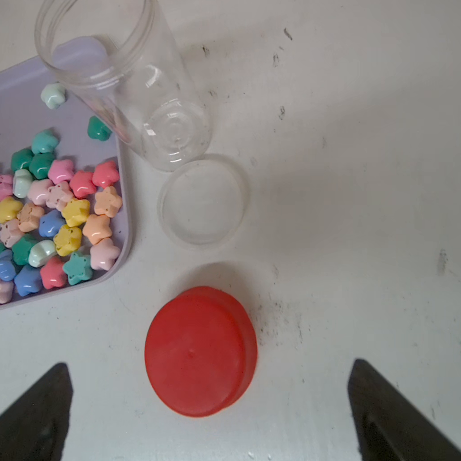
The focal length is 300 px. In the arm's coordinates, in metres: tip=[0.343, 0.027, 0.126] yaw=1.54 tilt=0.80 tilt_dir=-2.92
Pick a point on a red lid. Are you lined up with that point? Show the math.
Red lid: at (199, 352)
Spot straight below the gripper: (240, 349)
Offset right in the image ≈ -0.024 m
Offset up in the image ≈ -0.002 m
Image right, in the arm's axes = (cos(yaw), sin(yaw)) = (cos(1.54), sin(1.54)) = (0.031, 1.000)
Image up, in the arm's axes = (-sin(yaw), cos(yaw)) = (-1.000, 0.031)
Move = offset right × image right + offset up × image up = -0.024 × (0.031, 1.000) + (-0.002) × (-1.000, 0.031) = (0.001, -0.024) m
Goal = tip + move = (0.343, 0.027) + (0.001, -0.024) = (0.344, 0.003) m
Distance to move = √(0.001² + (-0.024)²) = 0.024 m
Lined up (within 0.02 m)? 0.024 ≥ 0.02, so no
